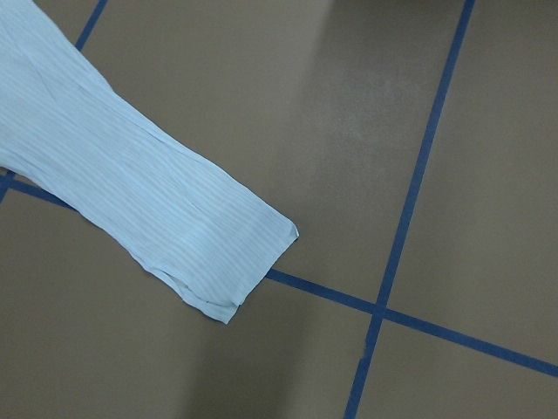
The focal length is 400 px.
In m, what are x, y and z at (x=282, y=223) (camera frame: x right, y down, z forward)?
(0.002, 0.015, 0.397)

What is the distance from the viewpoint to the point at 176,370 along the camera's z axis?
37.2cm

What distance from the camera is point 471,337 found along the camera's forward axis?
14.54 inches

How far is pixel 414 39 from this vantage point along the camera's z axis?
440 millimetres

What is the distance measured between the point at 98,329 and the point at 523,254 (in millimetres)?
410

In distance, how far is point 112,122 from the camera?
0.43 metres

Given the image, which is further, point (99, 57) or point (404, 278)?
point (99, 57)

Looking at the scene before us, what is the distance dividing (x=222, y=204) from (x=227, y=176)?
3.0cm

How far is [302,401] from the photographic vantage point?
1.189ft

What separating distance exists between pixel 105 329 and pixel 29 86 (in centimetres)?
28.1

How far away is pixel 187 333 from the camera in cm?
37.9

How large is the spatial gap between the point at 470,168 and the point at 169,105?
1.047ft

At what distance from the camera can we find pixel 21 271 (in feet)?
1.31

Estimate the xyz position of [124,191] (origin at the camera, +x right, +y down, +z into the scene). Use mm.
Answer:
(-159, -17, 412)

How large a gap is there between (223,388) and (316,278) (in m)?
0.13

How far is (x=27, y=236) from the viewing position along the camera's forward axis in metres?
0.41

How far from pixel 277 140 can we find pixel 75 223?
0.22m

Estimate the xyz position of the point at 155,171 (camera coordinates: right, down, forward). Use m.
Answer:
(-0.128, -0.038, 0.416)

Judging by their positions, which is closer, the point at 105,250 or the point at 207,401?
the point at 207,401

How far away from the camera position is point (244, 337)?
0.38m
